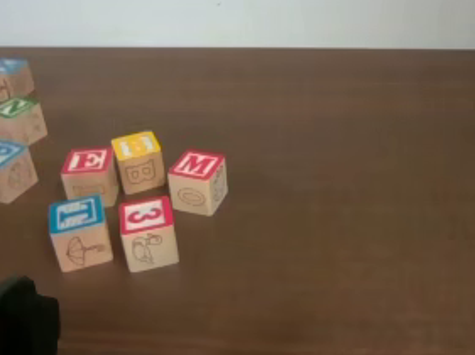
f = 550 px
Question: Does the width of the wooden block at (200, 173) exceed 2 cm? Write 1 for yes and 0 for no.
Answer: 1

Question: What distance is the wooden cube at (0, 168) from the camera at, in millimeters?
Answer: 373 mm

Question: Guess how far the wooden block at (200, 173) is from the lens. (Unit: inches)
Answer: 14 in

